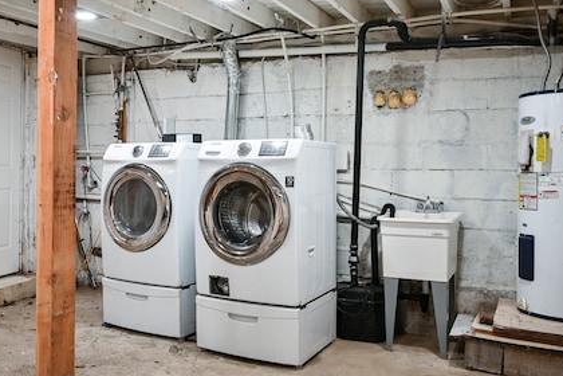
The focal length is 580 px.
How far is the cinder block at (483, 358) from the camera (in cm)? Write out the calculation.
Edges: (464, 355), (503, 355)
Physical span ≈ 24.1 cm
Span in pixels = 503 − 464 = 39 px
Depth = focal length × physical span ÷ span in pixels = 580 × 24.1 ÷ 39 = 358.4 cm
